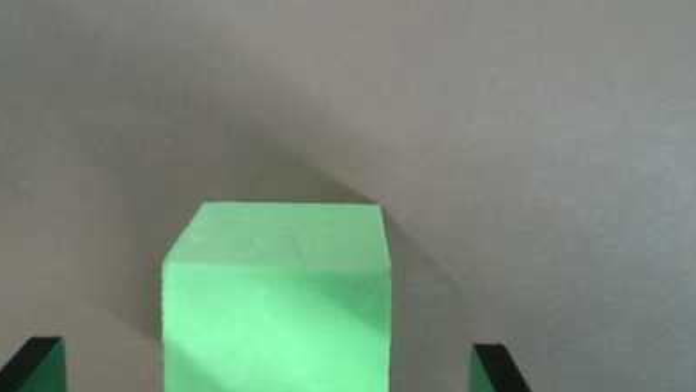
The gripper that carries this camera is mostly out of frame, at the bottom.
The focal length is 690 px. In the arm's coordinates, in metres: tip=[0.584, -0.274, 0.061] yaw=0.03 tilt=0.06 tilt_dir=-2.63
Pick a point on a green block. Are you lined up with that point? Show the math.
Green block: pixel (277, 344)
Spot straight below the gripper: (271, 364)
Error right in the image ≈ 0.002 m
Error up in the image ≈ 0.005 m
Image right, in the arm's axes = (cos(yaw), sin(yaw)) = (cos(0.03), sin(0.03)) = (1.000, 0.030)
Image up, in the arm's axes = (-sin(yaw), cos(yaw)) = (-0.030, 1.000)
Move = error right × image right + error up × image up = 0.002 × (1.000, 0.030) + 0.005 × (-0.030, 1.000) = (0.002, 0.005) m
Goal = tip + move = (0.584, -0.274) + (0.002, 0.005) = (0.586, -0.269) m
Length of the move = √(0.002² + 0.005²) = 0.005 m
Lined up (within 0.02 m)? 0.005 < 0.02, so yes
